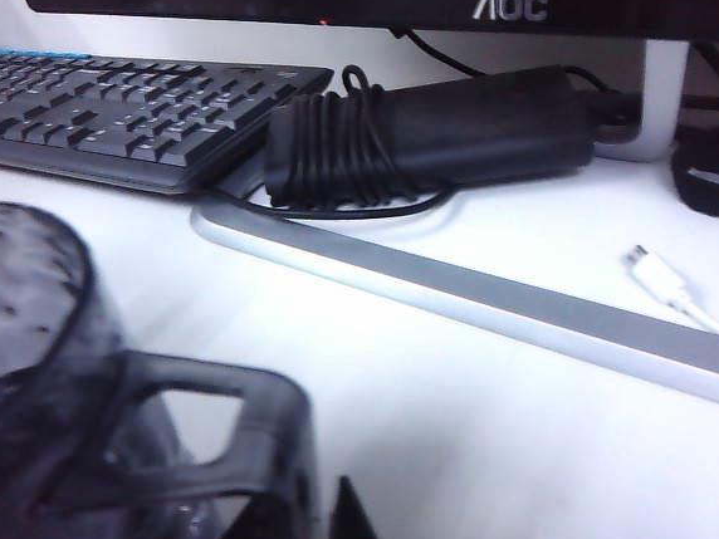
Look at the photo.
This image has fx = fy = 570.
The real-world distance between the thin black handle at column 190, row 446 and pixel column 37, row 199 is approximately 0.222 meters.
Measured from the camera, the closer of pixel column 415, row 499 and the thin black handle at column 190, row 446 is pixel column 415, row 499.
Of the two, pixel column 541, row 135 and pixel column 609, row 33, the one nearest the camera is pixel column 609, row 33.
In camera coordinates, pixel column 406, row 471 has a depth of 0.164 meters.
The Euclidean distance from pixel column 153, row 117 to pixel column 18, row 201 measures 0.095 meters.
From the lens, pixel column 153, row 117 is about 0.319 meters away.
Along the camera's viewing axis, pixel column 37, row 199 is 0.330 meters out.
Between pixel column 541, row 135 and pixel column 406, row 471, the distance is 0.160 meters.
